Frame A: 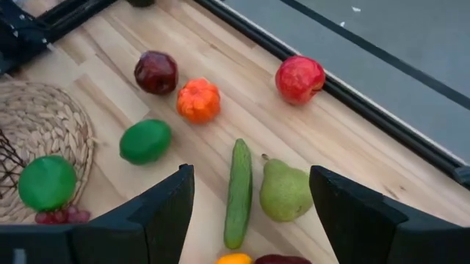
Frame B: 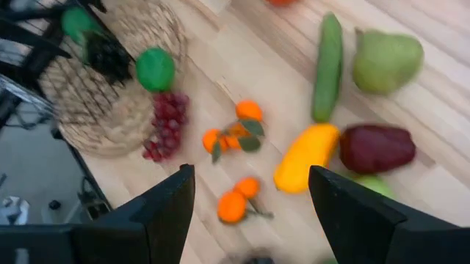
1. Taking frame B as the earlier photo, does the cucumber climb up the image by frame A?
No
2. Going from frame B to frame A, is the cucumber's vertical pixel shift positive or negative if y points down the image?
Positive
